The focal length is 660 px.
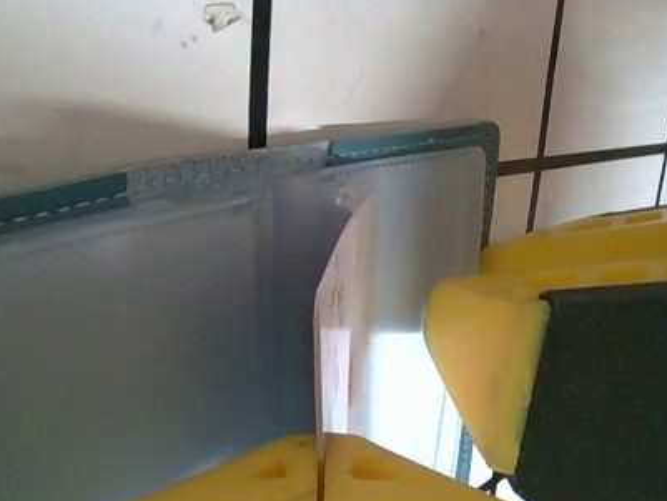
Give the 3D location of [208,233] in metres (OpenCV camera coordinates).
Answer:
(-0.021, -0.003, 0.107)

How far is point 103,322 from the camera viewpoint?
98mm

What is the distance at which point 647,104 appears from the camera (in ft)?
0.749

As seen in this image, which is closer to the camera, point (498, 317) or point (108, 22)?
point (108, 22)

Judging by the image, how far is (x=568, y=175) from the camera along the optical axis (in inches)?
7.78

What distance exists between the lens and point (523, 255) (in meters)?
0.161

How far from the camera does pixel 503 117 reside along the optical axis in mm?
164

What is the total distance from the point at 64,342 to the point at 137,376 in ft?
0.047

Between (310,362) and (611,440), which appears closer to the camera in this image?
(611,440)

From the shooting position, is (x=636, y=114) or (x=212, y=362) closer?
(x=212, y=362)

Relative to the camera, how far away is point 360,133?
0.129 m

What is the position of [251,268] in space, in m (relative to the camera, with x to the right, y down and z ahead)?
(-0.014, 0.003, 0.116)

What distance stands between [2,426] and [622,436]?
0.093 m

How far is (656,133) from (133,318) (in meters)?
0.209

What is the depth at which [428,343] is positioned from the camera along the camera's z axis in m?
0.142

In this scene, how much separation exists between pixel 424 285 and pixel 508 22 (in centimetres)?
6.6

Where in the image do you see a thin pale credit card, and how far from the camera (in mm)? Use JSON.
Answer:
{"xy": [338, 308], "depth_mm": 127}

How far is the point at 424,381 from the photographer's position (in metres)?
0.165
